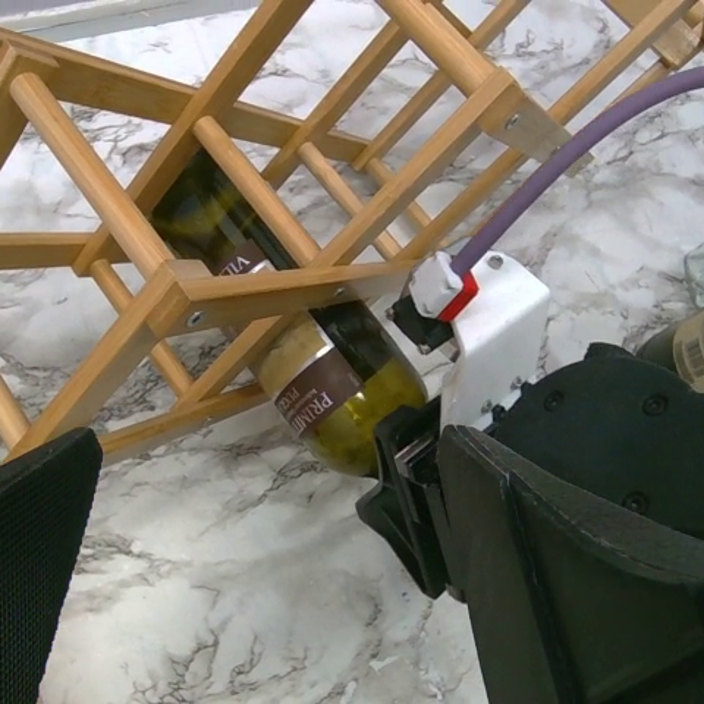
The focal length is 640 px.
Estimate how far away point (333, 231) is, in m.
0.49
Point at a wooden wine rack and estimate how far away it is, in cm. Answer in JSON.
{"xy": [31, 74], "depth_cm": 23.2}
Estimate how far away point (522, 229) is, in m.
0.51
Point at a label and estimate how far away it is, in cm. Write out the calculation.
Location: (326, 385)
Endpoints: (300, 371), (332, 410)
Span in pixels = sqrt((332 - 300)^2 + (410 - 371)^2) = 50 px
Real span: about 2.3 cm
Depth = focal length * real span / span in pixels = 640 * 2.3 / 50 = 29.4 cm
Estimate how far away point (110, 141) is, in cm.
49.4
